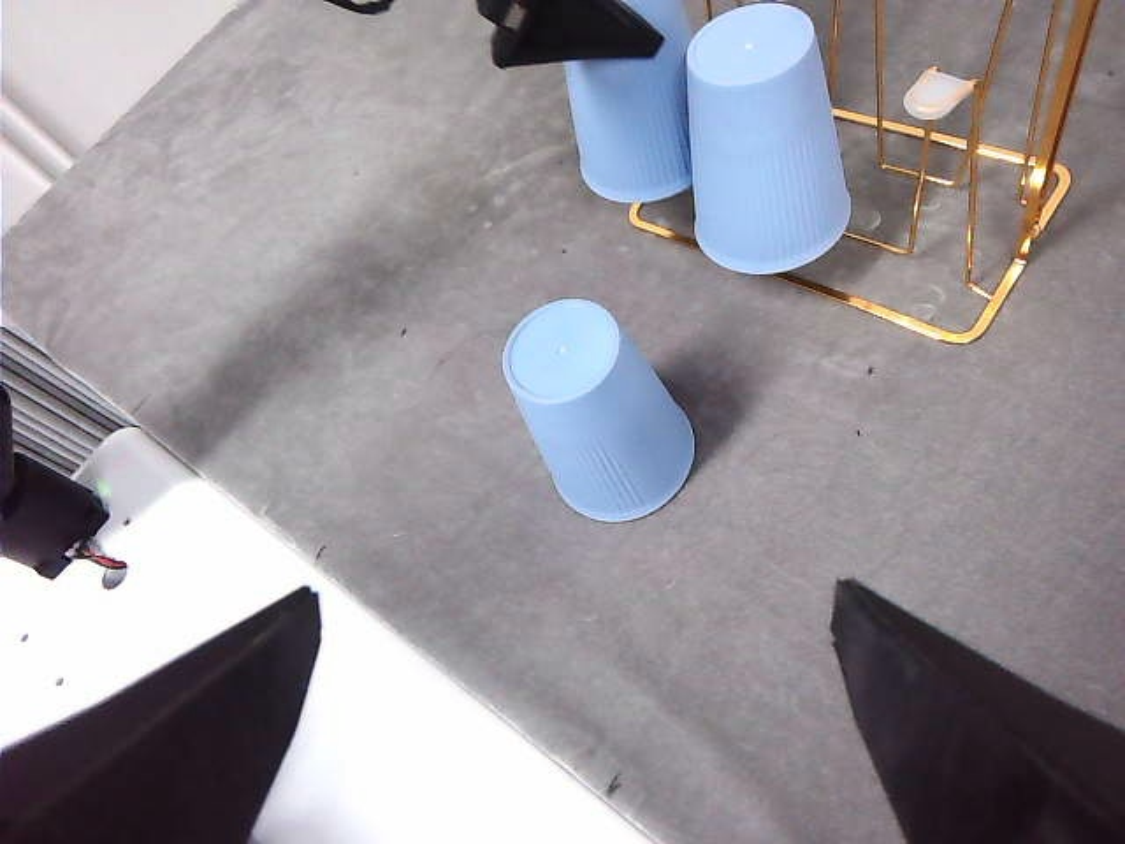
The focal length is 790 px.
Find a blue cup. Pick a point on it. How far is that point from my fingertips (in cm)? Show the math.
Where the fingertips would meet: at (582, 609), depth: about 12.3 cm
Blue cup: at (616, 440), depth: about 37.0 cm
Ahead = object depth - fingertip depth = 37.0 - 12.3 = 24.7 cm
Right of the fingertips: about 1.8 cm
Down from the fingertips: about -2.0 cm
Straight-line distance = sqrt(ahead^2 + right^2 + down^2) = sqrt(24.7^2 + 1.8^2 + (-2.0)^2) = 24.8 cm
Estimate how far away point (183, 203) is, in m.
0.69
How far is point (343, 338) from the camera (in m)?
0.56
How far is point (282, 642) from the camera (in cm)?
10.8
